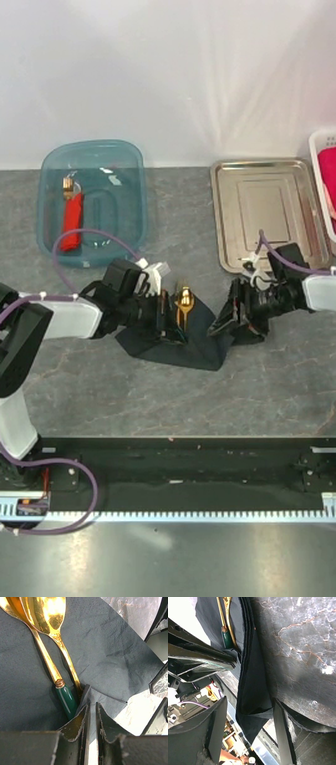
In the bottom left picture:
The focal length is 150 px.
- how much further does the gripper need to advance to be level with the utensils seen at <48, 619>
- 20 millimeters
- can u tell if the utensils seen at <48, 619> is left or right of gripper
Options: right | left
- left
- Give me the side offset to the paper napkin seen at <5, 672>, measured from the fingertips.
Options: right 57 millimeters | left 57 millimeters
- left 57 millimeters
